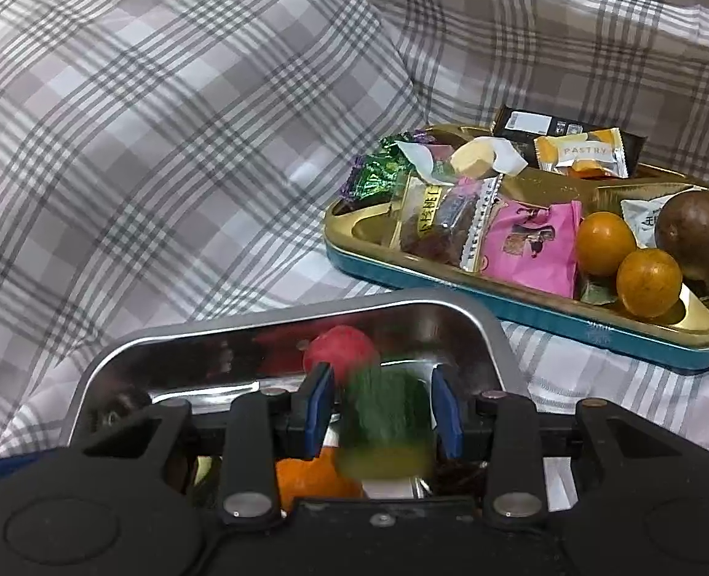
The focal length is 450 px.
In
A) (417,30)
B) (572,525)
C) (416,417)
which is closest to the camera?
(572,525)

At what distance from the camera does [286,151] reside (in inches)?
14.72

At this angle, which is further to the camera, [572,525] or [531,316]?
[531,316]

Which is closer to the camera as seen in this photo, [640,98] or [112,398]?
[112,398]

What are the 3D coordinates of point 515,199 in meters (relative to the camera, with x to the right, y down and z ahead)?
(0.109, -0.060, 0.295)

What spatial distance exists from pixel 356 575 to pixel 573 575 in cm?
2.6

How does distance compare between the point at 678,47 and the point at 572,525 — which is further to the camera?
the point at 678,47

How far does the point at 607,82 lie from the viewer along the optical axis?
13.18 inches

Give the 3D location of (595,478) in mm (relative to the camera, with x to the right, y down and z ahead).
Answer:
(40, 33, 65)

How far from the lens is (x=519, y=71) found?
0.377 metres

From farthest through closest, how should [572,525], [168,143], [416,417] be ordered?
[168,143], [416,417], [572,525]

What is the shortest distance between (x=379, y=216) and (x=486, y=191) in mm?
82

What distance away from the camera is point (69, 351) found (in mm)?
313

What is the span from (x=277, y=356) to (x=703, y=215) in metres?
0.276

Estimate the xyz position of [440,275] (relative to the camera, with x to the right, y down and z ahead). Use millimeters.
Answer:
(53, -8, 282)

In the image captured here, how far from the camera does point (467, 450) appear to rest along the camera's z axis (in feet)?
0.295

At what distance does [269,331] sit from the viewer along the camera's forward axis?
0.871 feet

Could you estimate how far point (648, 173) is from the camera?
1.072 ft

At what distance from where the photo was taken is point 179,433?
79mm

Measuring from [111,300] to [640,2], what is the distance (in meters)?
0.472

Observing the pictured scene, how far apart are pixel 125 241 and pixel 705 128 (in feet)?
1.619

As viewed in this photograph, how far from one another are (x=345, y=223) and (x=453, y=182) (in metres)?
0.083

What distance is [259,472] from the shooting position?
0.066 metres
